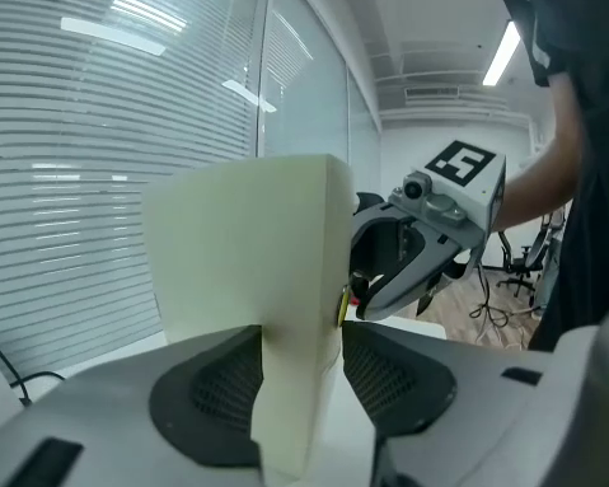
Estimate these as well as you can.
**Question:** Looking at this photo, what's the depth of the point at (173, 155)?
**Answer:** Relative to the camera, the point at (173, 155) sits at a depth of 37.7cm.

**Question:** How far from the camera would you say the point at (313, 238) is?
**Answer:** In camera coordinates, the point at (313, 238) has a depth of 8.1cm.

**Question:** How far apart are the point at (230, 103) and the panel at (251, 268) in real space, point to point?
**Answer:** The Euclidean distance from the point at (230, 103) to the panel at (251, 268) measures 62.3cm.

